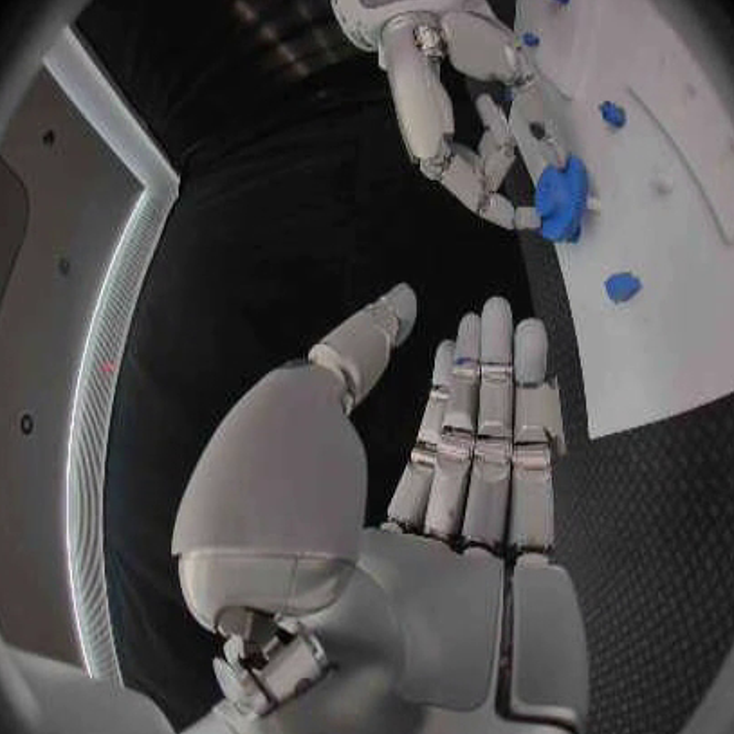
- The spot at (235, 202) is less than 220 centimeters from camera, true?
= Yes.
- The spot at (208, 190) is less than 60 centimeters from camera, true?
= No.
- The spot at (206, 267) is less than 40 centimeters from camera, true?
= No.
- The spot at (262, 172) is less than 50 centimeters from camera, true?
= No.
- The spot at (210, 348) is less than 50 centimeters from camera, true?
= No.
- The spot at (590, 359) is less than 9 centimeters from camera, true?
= No.
